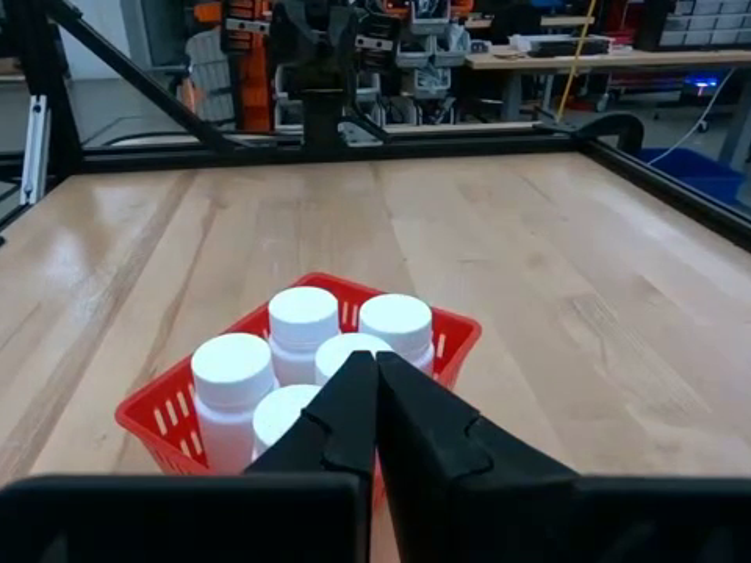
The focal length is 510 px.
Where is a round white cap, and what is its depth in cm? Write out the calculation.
Pixel: (230, 362)
Opposite edges: (192, 375), (271, 364)
Size in pixels = √((271 - 192)² + (375 - 364)²) = 80 px
Actual size ≈ 3.4 cm
Distance from the camera = focal length × actual size / size in pixels = 510 × 3.4 / 80 = 21.7 cm
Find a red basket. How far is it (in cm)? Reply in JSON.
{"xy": [154, 415], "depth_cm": 23.5}
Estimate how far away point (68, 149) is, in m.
0.70
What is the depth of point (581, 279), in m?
0.42
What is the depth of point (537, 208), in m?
0.55
